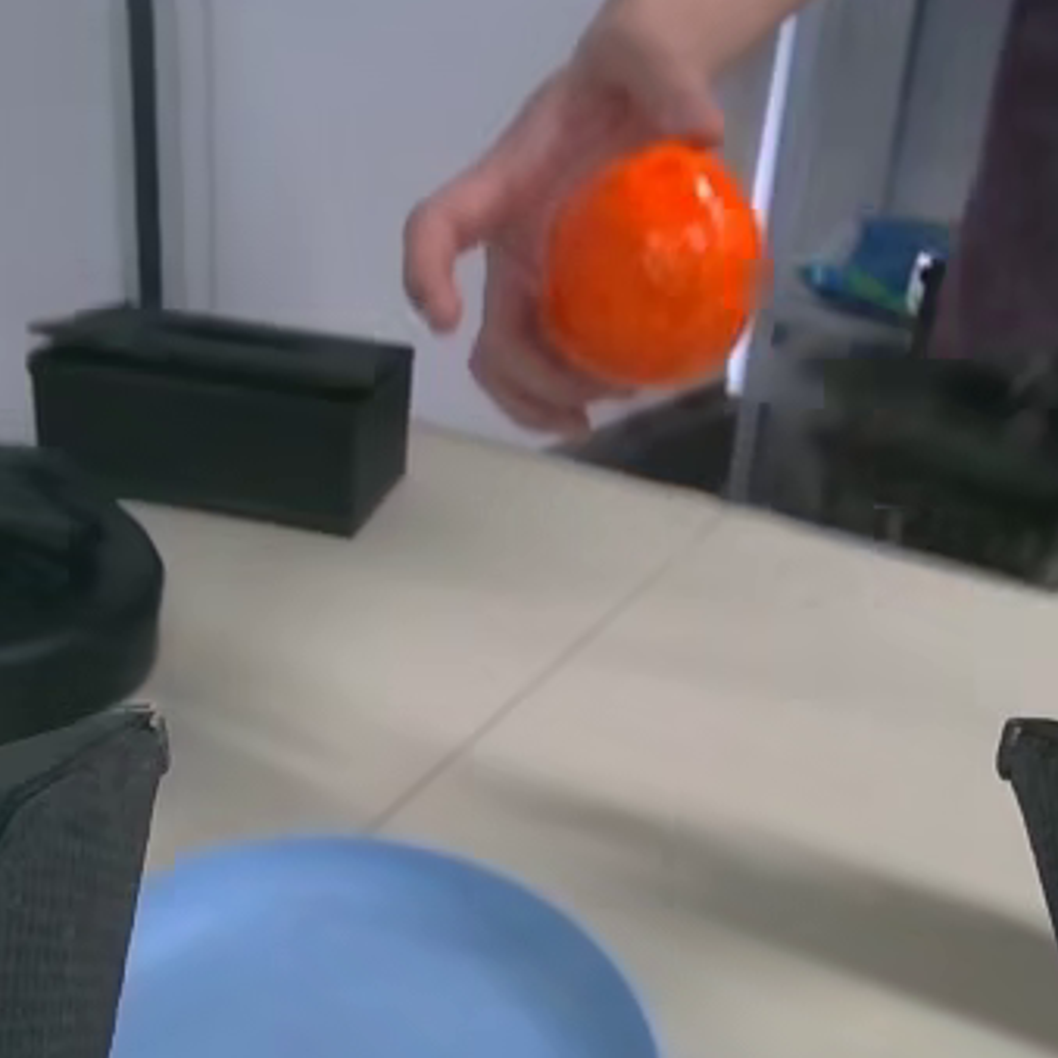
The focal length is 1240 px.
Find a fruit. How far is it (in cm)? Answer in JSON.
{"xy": [650, 260], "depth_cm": 35.3}
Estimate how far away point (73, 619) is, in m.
0.506
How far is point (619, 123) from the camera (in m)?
0.411
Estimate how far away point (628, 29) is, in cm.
40.3
